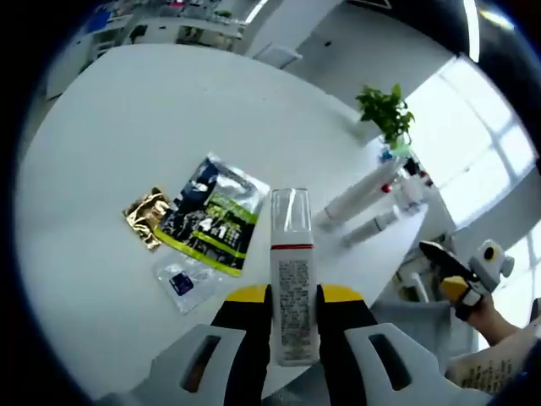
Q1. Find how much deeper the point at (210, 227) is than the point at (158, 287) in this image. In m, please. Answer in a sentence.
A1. The range offset of the point at (210, 227) beyond the point at (158, 287) is 0.071 meters.

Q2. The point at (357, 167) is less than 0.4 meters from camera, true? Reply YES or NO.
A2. NO

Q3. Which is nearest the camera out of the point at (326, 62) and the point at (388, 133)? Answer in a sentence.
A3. For the point at (326, 62) versus the point at (388, 133), closer to the camera is the point at (388, 133).

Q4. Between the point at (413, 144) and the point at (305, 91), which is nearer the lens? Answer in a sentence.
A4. In the comparison between the point at (305, 91) and the point at (413, 144), the closer to the camera is the point at (305, 91).

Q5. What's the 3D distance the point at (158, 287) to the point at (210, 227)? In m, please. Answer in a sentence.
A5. The distance of the point at (158, 287) from the point at (210, 227) is about 0.102 meters.

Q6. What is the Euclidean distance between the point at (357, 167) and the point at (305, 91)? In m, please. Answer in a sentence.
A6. The point at (357, 167) and the point at (305, 91) are 0.564 meters apart.

